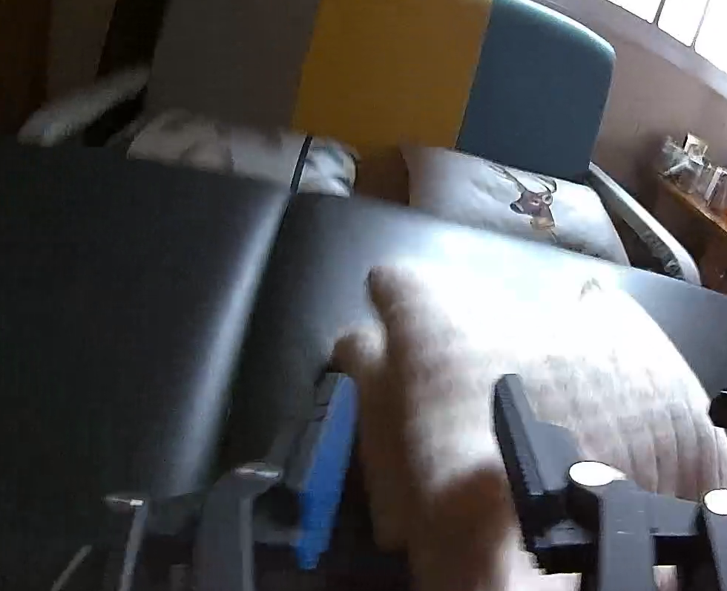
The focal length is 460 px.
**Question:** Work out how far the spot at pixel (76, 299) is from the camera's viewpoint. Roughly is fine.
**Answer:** 0.29m

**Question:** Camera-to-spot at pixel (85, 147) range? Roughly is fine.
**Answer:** 0.47m

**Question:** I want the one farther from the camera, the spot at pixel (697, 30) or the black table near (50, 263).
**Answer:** the spot at pixel (697, 30)

